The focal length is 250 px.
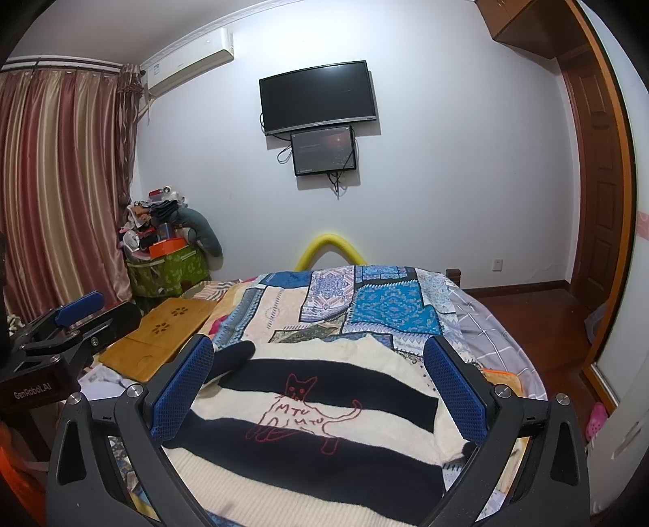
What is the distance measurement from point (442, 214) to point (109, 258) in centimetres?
248.6

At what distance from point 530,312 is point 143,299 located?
301.1 centimetres

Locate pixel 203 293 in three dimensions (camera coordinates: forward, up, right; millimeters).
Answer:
(1190, -124, -583)

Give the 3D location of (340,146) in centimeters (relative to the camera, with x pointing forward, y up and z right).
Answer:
(141.7, 75.4, 14.9)

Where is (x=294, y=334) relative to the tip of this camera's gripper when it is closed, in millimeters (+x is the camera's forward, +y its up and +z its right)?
(588, -156, -67)

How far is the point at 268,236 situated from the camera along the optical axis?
1.80 metres

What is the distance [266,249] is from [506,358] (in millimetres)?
1660

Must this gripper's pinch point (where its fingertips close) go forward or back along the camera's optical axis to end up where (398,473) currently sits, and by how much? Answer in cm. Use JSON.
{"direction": "forward", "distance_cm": 7.2}

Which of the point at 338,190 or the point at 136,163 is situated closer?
the point at 338,190

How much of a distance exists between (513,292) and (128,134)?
11.649 ft

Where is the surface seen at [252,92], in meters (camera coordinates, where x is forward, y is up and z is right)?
(1.442, 1.275, -0.464)

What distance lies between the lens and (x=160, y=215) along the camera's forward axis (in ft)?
5.13

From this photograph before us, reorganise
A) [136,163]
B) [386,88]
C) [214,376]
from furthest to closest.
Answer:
[136,163] > [386,88] > [214,376]

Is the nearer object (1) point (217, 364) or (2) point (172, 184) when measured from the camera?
(1) point (217, 364)

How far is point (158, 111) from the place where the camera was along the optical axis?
5.218ft

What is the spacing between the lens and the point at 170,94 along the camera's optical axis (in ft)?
4.99

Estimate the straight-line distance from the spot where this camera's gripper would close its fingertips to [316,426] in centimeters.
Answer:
26.0

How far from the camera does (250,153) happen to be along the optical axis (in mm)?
1610

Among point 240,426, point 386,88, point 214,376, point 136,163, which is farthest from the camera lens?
point 136,163

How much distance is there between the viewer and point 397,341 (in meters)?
0.54

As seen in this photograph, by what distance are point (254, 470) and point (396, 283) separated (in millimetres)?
725

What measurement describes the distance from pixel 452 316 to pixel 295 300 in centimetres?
52.7

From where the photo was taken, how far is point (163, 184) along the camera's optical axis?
5.959 feet

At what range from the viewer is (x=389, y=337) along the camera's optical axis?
1.803 feet

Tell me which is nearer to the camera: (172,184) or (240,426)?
(240,426)

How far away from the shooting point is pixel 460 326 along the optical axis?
2.024 feet

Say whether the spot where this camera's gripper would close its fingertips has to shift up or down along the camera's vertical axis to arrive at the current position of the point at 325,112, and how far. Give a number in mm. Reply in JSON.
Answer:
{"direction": "up", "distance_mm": 1019}
